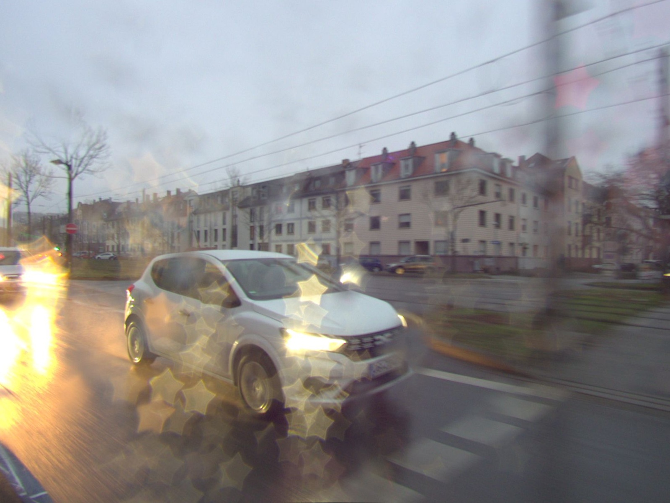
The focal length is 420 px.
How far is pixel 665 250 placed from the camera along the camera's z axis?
556 inches

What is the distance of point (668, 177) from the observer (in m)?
14.0

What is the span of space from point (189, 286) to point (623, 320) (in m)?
8.31

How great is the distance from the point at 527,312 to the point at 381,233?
38929 millimetres

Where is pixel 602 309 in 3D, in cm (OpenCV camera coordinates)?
(656, 139, 1023)

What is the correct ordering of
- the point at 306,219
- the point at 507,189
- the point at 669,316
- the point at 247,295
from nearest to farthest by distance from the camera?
the point at 247,295 < the point at 669,316 < the point at 507,189 < the point at 306,219

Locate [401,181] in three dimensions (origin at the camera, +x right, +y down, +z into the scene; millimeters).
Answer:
(7325, -7482, 46209)

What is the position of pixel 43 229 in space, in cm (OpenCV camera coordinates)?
(-1574, -112, 2258)

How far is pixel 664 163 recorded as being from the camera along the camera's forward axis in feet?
46.1

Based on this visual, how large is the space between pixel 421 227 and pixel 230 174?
21433 millimetres

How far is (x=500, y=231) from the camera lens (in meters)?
44.9

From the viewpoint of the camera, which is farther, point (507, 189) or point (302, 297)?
point (507, 189)

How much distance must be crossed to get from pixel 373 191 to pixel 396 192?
10.9 ft

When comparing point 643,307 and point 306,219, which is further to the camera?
point 306,219

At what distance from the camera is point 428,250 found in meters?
46.3

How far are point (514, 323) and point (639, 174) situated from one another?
874 inches

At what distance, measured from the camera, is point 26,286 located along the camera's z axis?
46.2ft

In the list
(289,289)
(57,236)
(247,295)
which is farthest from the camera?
(57,236)

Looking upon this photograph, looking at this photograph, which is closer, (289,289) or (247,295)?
(247,295)

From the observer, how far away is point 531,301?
12.3 m

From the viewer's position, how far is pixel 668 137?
45.7 feet

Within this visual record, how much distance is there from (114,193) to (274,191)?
42.9 meters

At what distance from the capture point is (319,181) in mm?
57694
